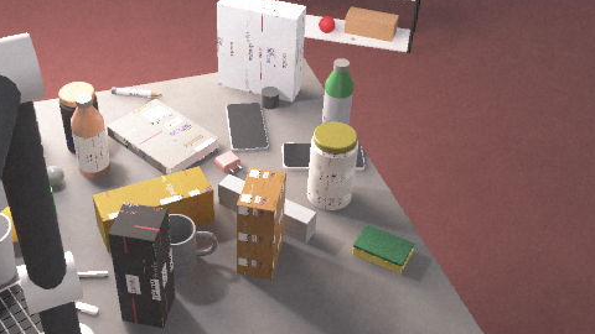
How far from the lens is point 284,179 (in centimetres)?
122.4

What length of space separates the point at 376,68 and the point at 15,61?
2240 millimetres

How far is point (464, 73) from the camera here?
2.87m

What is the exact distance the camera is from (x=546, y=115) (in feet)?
8.82

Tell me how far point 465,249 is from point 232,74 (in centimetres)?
92.0

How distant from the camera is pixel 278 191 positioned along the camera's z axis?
1.20 metres

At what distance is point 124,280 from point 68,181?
1.267 ft

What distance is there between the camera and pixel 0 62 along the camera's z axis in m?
0.71

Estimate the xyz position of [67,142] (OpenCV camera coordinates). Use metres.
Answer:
(-0.459, -0.048, 1.476)

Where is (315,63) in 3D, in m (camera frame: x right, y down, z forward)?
(0.067, -0.392, 2.875)

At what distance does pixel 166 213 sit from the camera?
1100mm

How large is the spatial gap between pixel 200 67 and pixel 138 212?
179.0 cm

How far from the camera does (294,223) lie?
1322mm

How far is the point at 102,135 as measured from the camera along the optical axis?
139.2 cm

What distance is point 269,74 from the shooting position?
1.63 meters

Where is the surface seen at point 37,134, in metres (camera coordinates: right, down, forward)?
(-0.284, -0.036, 0.807)

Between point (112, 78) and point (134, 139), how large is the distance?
132.6 cm
